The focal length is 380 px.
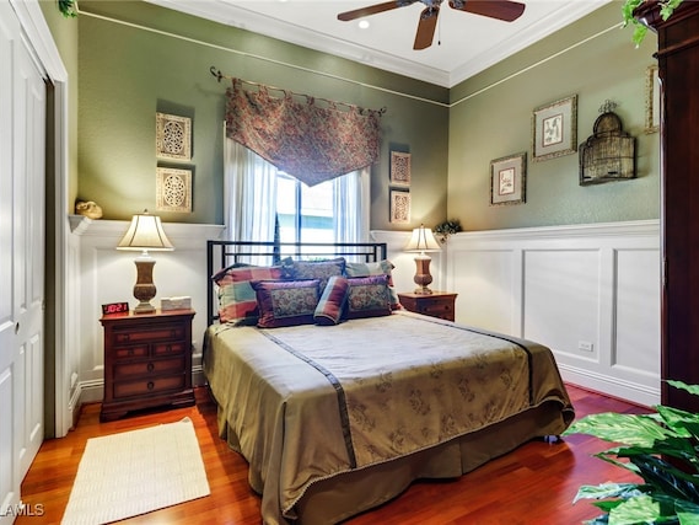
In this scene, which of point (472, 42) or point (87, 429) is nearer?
point (87, 429)

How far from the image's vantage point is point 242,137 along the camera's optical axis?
3.44m

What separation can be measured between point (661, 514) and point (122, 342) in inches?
115

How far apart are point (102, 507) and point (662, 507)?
2.09 meters

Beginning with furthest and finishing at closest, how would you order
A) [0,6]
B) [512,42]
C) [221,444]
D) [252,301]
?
[512,42] → [252,301] → [221,444] → [0,6]

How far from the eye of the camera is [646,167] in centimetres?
283

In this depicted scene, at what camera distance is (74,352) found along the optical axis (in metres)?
2.75

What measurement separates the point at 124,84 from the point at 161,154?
594mm

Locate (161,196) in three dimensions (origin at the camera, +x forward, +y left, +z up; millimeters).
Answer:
(3225, 1599, 566)

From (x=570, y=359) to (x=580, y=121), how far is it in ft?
6.93

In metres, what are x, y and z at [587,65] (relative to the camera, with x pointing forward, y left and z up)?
(3.24, -2.06, 1.70)

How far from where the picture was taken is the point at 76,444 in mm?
2290

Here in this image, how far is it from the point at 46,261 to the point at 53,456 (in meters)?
1.13

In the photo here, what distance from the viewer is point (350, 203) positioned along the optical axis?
4039 millimetres

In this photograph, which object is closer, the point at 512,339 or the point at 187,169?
the point at 512,339

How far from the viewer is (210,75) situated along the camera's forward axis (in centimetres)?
340

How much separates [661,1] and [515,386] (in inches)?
70.5

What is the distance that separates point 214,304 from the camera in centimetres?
341

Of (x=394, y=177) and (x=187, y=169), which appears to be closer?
(x=187, y=169)

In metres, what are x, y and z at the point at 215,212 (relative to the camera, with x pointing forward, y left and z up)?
(3.43, 1.21, 0.46)

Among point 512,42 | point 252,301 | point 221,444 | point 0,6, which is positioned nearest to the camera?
point 0,6

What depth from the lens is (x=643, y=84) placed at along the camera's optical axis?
112 inches

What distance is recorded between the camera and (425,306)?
392 cm
